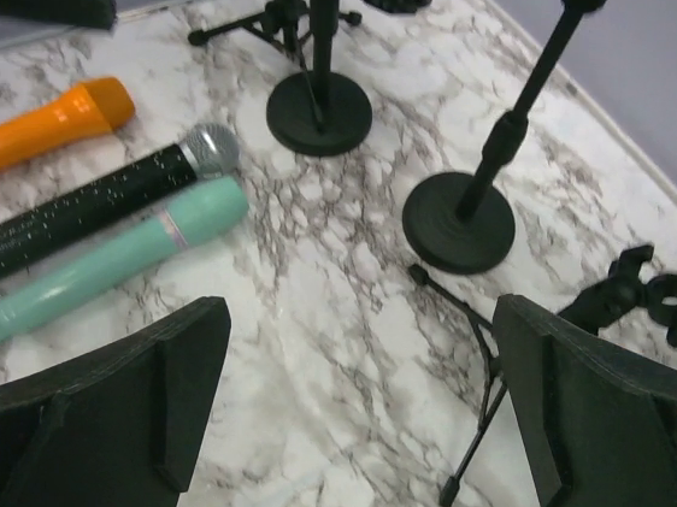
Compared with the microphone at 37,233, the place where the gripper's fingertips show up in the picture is lower.
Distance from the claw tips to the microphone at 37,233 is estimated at 348 mm.
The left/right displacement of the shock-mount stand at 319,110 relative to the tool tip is 50 mm to the left.
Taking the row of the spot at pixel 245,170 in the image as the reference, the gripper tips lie below it.
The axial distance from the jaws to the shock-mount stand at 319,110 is 315 mm.
